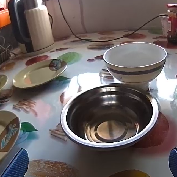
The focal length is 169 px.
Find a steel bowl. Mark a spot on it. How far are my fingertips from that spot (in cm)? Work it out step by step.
Where the fingertips would meet: at (98, 145), depth ≈ 12.9 cm
Steel bowl: at (109, 115), depth ≈ 26.1 cm
Ahead = object depth − fingertip depth = 26.1 − 12.9 = 13.2 cm
Right of the fingertips ≈ 1.8 cm
Down from the fingertips ≈ -1.1 cm
Straight-line distance = √(ahead² + right² + down²) = √(13.2² + 1.8² + (-1.1)²) = 13.4 cm
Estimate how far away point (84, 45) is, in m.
0.59
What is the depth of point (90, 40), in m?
0.65
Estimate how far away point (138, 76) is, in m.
0.25
